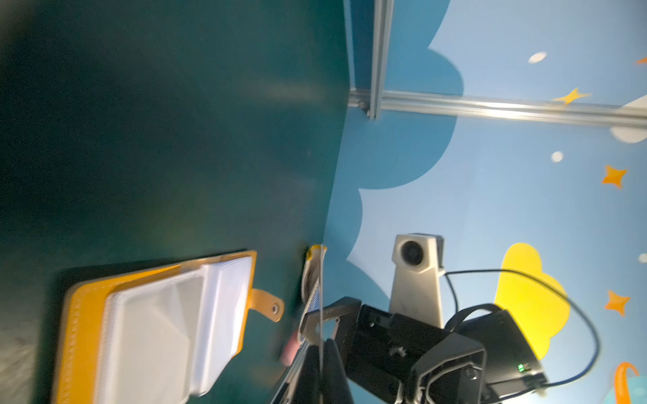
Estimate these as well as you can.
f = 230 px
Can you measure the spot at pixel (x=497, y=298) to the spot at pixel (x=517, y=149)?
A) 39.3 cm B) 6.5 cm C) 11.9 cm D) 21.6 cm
A
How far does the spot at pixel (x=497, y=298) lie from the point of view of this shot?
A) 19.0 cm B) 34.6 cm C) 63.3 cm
C
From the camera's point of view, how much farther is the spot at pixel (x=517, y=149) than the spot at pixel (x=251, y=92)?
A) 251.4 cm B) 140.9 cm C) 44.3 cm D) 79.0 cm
C
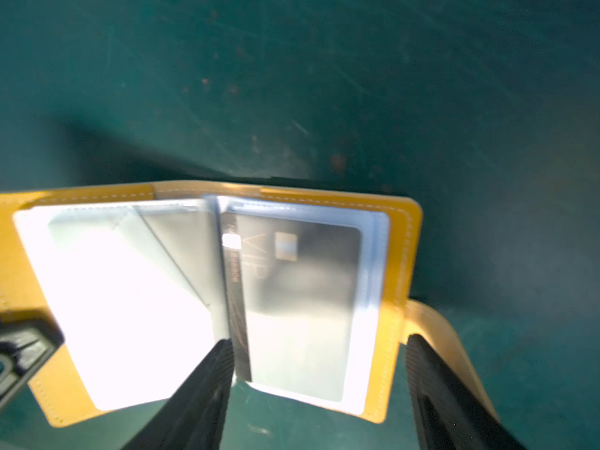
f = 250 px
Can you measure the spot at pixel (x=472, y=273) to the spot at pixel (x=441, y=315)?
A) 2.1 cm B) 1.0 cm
A
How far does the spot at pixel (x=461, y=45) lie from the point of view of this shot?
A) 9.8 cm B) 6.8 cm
B
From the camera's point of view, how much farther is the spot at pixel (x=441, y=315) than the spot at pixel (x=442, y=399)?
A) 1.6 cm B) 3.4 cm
B
